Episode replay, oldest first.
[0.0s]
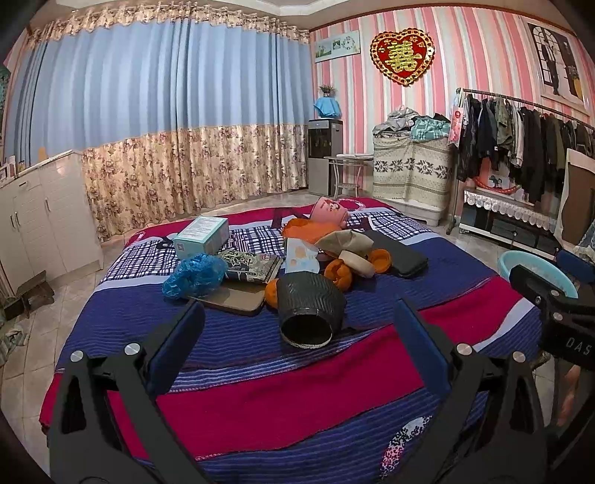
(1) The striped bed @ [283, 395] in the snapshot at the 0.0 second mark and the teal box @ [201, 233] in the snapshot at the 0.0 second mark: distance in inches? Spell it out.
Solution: thirteen inches
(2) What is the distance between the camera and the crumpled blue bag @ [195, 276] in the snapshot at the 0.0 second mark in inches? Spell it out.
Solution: eleven inches
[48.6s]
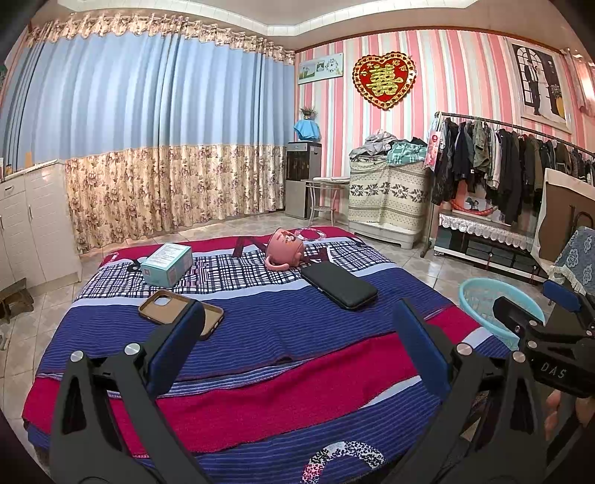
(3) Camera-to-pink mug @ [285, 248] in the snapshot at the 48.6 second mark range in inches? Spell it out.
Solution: nineteen inches
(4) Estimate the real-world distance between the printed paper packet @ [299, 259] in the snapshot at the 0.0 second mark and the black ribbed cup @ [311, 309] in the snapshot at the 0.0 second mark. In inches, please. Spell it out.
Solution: six inches
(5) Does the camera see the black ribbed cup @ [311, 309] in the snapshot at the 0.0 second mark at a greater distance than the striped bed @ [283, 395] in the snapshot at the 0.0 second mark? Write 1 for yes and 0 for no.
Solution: 1
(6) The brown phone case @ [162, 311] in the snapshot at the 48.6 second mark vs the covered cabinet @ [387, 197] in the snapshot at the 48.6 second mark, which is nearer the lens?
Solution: the brown phone case
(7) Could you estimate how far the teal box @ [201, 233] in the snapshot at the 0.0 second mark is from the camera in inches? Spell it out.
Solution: sixteen inches
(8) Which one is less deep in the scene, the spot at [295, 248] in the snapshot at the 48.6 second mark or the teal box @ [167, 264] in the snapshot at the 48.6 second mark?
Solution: the teal box @ [167, 264] in the snapshot at the 48.6 second mark
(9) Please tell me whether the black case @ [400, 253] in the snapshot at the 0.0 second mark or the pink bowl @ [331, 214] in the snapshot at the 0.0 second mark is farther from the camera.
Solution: the pink bowl
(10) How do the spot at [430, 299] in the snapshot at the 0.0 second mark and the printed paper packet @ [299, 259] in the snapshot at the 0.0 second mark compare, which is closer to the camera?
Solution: the spot at [430, 299] in the snapshot at the 0.0 second mark
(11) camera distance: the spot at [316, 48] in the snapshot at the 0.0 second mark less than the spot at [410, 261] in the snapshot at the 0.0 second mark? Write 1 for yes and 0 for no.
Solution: 0
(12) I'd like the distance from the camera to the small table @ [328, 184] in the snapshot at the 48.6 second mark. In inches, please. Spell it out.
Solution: one hundred nine inches
